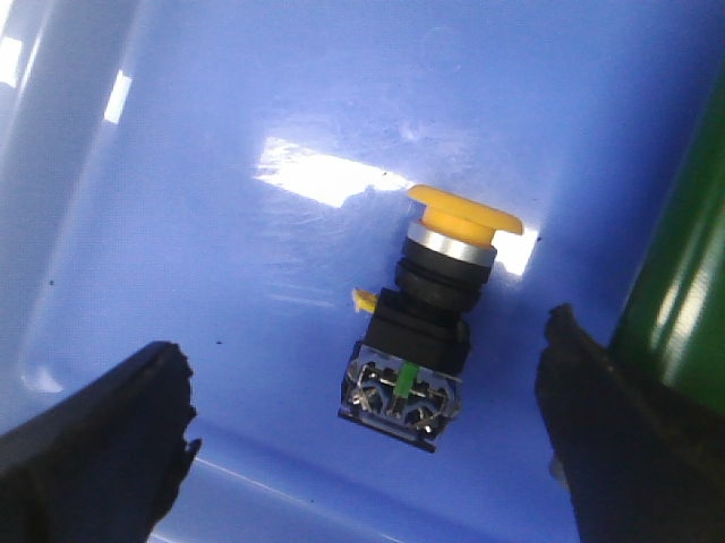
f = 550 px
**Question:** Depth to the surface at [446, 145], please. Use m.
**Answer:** The depth is 0.191 metres.

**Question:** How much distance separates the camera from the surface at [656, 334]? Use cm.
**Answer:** About 13.1 centimetres.

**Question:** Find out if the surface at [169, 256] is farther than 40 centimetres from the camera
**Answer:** No.

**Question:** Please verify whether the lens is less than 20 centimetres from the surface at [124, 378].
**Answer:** Yes.

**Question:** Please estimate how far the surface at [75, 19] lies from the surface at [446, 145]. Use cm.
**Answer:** Straight line: 12.5 centimetres.

